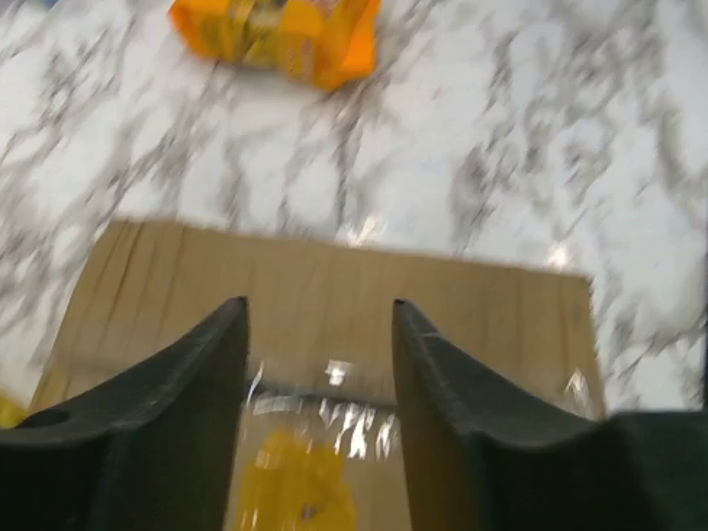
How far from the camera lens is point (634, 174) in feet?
1.659

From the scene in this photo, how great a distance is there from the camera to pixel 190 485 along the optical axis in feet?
0.314

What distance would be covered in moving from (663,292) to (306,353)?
0.343 m

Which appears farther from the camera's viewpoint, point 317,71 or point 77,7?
point 77,7

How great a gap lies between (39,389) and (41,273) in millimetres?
248

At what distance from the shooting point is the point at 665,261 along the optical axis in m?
0.474

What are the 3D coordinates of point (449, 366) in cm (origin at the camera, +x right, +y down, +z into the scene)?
(1.6, 1.7, 9.8)

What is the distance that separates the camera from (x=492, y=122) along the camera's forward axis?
52.3cm

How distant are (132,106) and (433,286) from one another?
38.5 centimetres

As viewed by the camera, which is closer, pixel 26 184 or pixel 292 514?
pixel 292 514

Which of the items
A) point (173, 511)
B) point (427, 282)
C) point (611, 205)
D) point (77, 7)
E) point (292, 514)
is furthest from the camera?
point (77, 7)

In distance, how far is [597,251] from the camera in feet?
1.562

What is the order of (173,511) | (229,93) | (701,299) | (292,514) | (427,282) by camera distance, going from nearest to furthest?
(173,511), (292,514), (427,282), (701,299), (229,93)

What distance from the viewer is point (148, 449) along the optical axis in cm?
7.6

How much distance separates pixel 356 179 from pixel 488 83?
167 millimetres

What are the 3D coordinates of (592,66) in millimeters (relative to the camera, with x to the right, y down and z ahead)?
(235, -196, 551)

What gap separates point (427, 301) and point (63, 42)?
493mm

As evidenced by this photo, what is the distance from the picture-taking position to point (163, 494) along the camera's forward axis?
0.267 ft

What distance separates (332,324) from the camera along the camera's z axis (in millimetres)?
263

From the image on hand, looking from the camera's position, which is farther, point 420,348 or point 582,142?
point 582,142

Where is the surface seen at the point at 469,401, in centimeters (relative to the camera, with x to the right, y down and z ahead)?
(1.7, 1.9, 8.3)

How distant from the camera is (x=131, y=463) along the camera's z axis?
69mm

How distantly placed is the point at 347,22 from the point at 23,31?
0.336 meters
